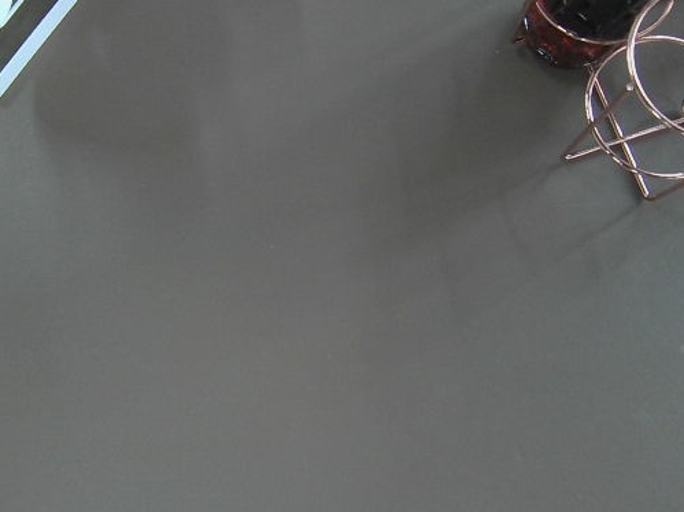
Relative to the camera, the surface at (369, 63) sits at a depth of 0.45 m.
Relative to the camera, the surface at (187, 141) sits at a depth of 0.44 m.
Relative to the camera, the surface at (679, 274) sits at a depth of 0.42 m.
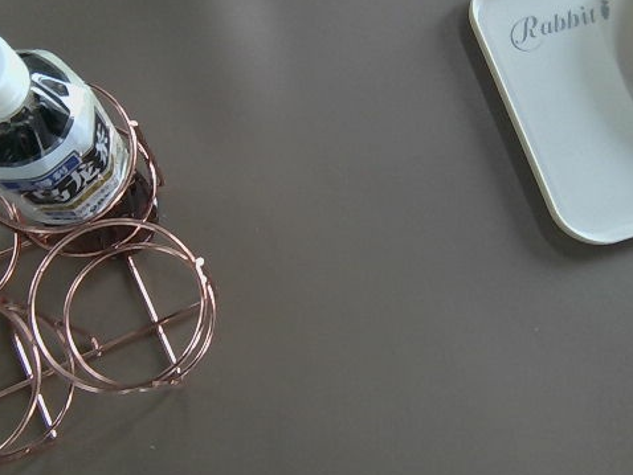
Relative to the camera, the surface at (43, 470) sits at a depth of 0.38 m.
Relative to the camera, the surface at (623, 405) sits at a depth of 0.42 m.
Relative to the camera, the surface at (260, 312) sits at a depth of 0.42 m.
